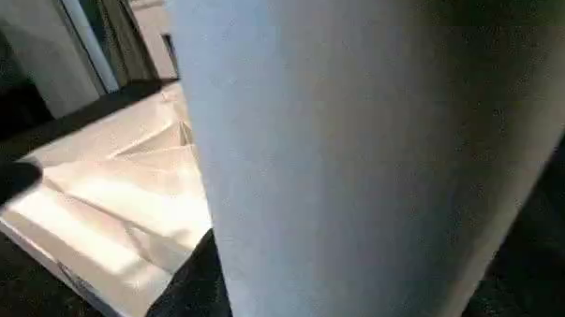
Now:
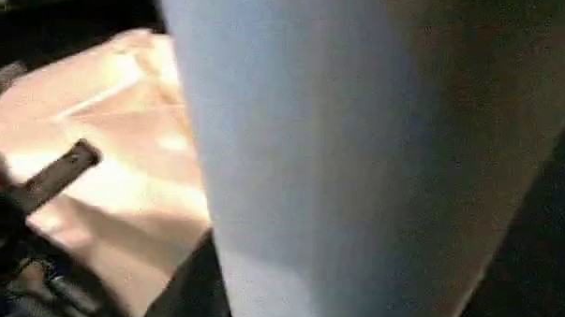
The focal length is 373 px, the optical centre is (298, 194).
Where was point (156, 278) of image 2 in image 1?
hidden
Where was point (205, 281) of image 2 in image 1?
on the gripper
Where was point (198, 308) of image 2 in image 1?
on the gripper
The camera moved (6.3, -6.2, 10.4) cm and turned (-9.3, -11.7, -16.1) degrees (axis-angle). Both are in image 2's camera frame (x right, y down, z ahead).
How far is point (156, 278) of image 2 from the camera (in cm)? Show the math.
Same point in image 1: hidden, so can't triangulate
Depth by eye ≈ 25.0 cm
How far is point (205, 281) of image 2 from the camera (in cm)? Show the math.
Same point in image 1: it moves with the camera, so can't triangulate
Depth by eye ≈ 7.8 cm
